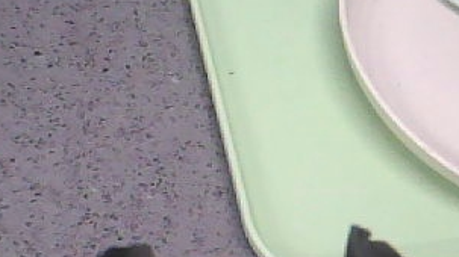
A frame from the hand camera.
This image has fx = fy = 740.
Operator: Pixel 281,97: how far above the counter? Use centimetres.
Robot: 0.0
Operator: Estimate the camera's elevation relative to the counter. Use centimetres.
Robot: 27.3
